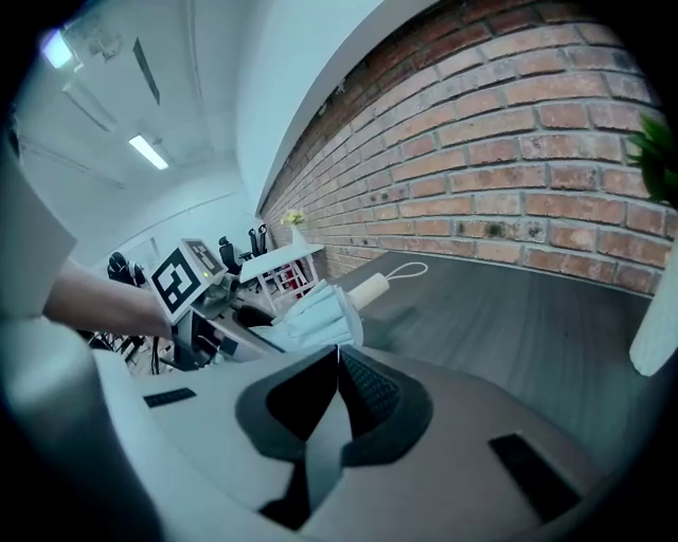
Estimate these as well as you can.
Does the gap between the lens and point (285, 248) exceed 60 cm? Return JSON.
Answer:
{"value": true}
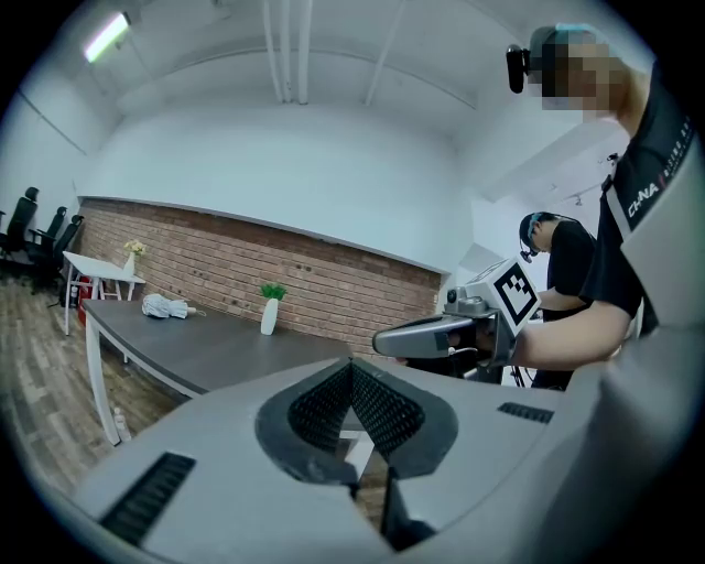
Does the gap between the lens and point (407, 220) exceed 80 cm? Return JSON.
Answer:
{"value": true}
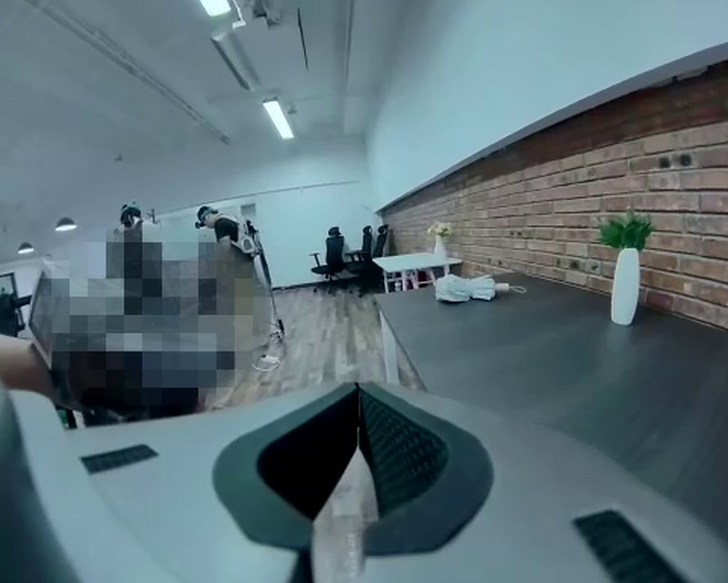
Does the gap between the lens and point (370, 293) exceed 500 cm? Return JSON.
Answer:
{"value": false}
